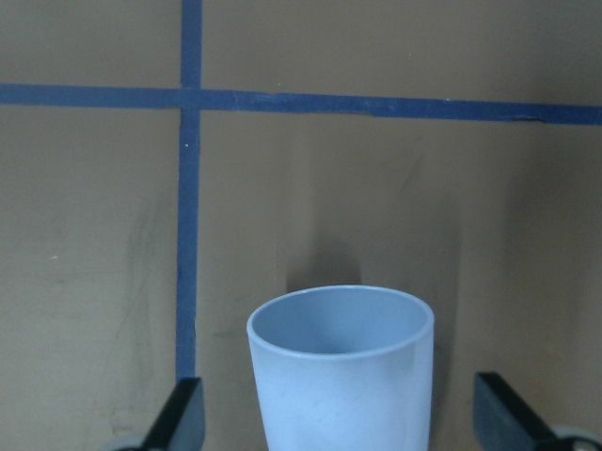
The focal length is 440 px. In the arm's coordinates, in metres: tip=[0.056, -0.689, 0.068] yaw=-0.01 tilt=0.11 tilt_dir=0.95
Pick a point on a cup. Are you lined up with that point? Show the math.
Cup: at (340, 377)
Spot straight below the gripper: (335, 384)
Error right in the image: about 0.001 m
Error up in the image: about 0.005 m
Image right, in the arm's axes = (cos(yaw), sin(yaw)) = (cos(-0.01), sin(-0.01)) = (1.000, -0.010)
Image up, in the arm's axes = (-sin(yaw), cos(yaw)) = (0.010, 1.000)
Move = error right * image right + error up * image up = 0.001 * (1.000, -0.010) + 0.005 * (0.010, 1.000) = (0.001, 0.005) m
Goal = tip + move = (0.056, -0.689) + (0.001, 0.005) = (0.057, -0.684) m
Distance to move = sqrt(0.001^2 + 0.005^2) = 0.005 m
Lined up (within 0.02 m)? 0.005 < 0.02, so yes
